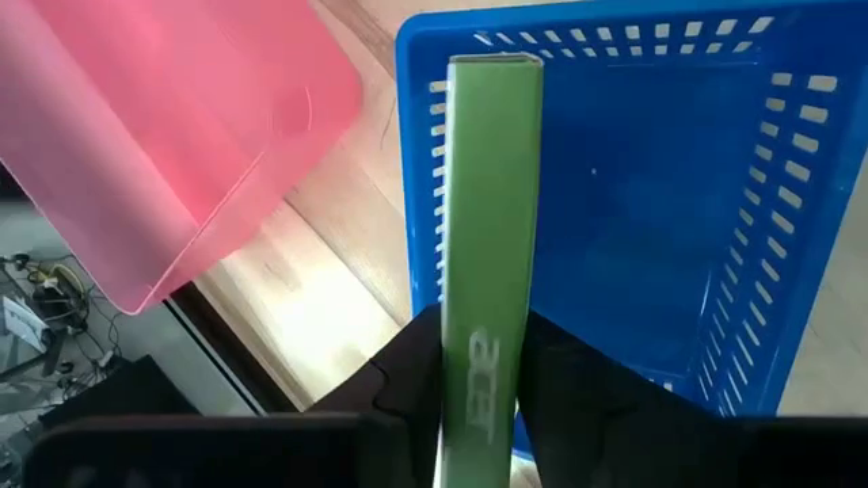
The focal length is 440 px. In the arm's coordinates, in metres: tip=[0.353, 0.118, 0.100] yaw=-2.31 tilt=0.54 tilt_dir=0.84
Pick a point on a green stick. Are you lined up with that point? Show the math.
Green stick: at (491, 232)
Where the gripper would land: (574, 229)
Offset right in the picture ≈ 0.011 m (measured parallel to the ground, though from here the point appears left of the landing spot)
Offset up in the picture ≈ 0.032 m
Picture right, in the arm's axes = (cos(yaw), sin(yaw)) = (cos(-2.31), sin(-2.31)) = (-0.674, -0.739)
Picture up, in the arm's axes = (-sin(yaw), cos(yaw)) = (0.739, -0.674)
Move = offset right × picture right + offset up × picture up = 0.011 × (-0.674, -0.739) + 0.032 × (0.739, -0.674) = (0.016, -0.030) m
Goal = tip + move = (0.353, 0.118) + (0.016, -0.030) = (0.369, 0.088) m
Length of the move = √(0.016² + (-0.030)²) = 0.034 m
Lined up (within 0.02 m)? 0.034 ≥ 0.02, so no
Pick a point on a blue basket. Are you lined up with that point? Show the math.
Blue basket: at (638, 258)
Where the gripper would land: (574, 229)
Offset right in the picture ≈ 0.026 m
Offset up in the picture ≈ -0.009 m
Picture right, in the arm's axes = (cos(yaw), sin(yaw)) = (cos(-2.31), sin(-2.31)) = (-0.674, -0.739)
Picture up, in the arm's axes = (-sin(yaw), cos(yaw)) = (0.739, -0.674)
Move = offset right × picture right + offset up × picture up = 0.026 × (-0.674, -0.739) + (-0.009) × (0.739, -0.674) = (-0.024, -0.013) m
Goal = tip + move = (0.353, 0.118) + (-0.024, -0.013) = (0.329, 0.105) m
Length of the move = √((-0.024)² + (-0.013)²) = 0.027 m
Lined up (within 0.02 m)? 0.027 ≥ 0.02, so no
